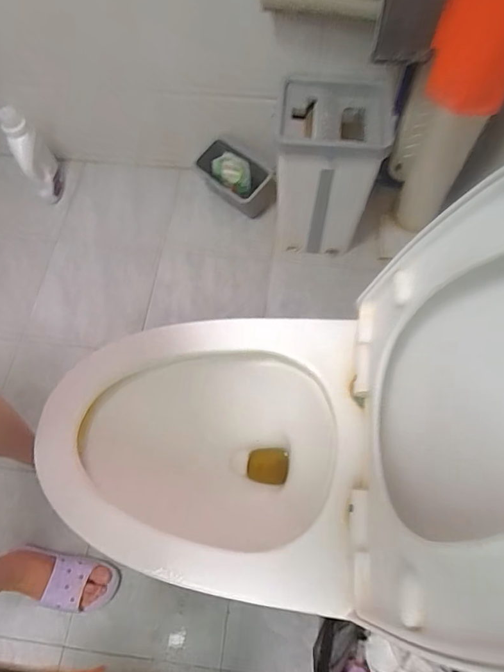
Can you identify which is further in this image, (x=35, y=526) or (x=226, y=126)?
(x=226, y=126)

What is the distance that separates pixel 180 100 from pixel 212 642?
124.1cm

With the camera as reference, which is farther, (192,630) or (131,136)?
(131,136)

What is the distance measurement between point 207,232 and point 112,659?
106.8cm

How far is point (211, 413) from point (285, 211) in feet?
2.103

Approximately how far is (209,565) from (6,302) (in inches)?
35.74

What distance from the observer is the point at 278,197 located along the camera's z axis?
43.82 inches

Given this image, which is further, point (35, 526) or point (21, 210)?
point (21, 210)

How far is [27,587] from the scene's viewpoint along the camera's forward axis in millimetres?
783

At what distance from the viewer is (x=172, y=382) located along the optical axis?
73.4cm

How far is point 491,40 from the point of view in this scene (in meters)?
0.750

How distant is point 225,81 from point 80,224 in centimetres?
54.6

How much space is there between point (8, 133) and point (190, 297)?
595 mm

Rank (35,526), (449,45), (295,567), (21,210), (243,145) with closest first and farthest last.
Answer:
(295,567) < (449,45) < (35,526) < (243,145) < (21,210)

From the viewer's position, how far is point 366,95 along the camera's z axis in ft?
2.839

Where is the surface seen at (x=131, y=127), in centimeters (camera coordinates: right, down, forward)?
(-34.7, -60.5, 121.6)

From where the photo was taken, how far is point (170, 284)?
1.135 metres

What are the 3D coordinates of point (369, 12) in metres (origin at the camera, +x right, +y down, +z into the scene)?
(0.221, -0.607, 0.778)

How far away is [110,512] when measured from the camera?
1.734ft

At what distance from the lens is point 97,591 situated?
31.93 inches

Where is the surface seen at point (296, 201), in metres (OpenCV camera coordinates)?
(0.118, -0.354, 1.099)

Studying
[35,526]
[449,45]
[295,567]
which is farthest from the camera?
[35,526]

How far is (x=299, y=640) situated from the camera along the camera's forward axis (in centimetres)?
78.9
